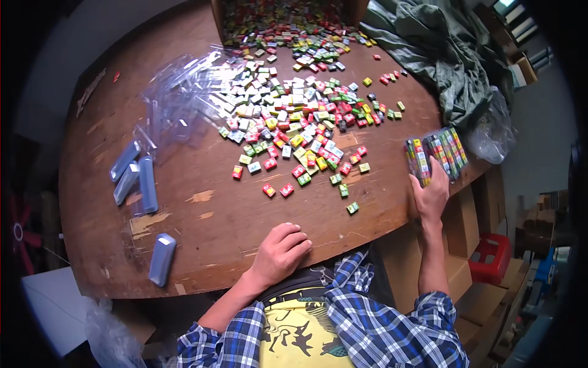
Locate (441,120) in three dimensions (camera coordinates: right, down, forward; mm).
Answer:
(484, -219, 459)

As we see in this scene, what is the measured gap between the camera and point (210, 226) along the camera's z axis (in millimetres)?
380

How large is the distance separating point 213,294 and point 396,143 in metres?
0.67

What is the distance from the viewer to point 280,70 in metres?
0.43

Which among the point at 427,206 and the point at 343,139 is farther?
the point at 343,139

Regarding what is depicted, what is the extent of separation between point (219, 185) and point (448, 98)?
2.247 feet

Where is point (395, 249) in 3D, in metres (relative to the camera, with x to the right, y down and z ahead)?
(0.334, 0.209, 0.542)

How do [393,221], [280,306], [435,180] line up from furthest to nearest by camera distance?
[393,221], [435,180], [280,306]

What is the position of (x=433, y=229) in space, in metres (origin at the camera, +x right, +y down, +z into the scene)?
(0.298, 0.093, 0.322)

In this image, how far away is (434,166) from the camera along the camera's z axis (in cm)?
33.9

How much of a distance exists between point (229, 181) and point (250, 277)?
0.21 metres

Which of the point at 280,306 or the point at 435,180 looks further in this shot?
the point at 435,180

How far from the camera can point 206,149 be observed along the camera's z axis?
39.8cm

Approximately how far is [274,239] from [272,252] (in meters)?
0.03

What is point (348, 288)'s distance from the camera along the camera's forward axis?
34.7 cm

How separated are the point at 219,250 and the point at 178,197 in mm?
156

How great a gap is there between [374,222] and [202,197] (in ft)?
1.30

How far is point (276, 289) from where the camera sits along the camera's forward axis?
0.34m

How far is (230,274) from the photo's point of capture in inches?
14.68

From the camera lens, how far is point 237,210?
1.285 feet

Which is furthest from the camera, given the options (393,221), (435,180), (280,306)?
(393,221)

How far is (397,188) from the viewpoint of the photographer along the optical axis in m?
0.43

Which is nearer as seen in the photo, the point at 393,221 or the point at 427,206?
the point at 427,206
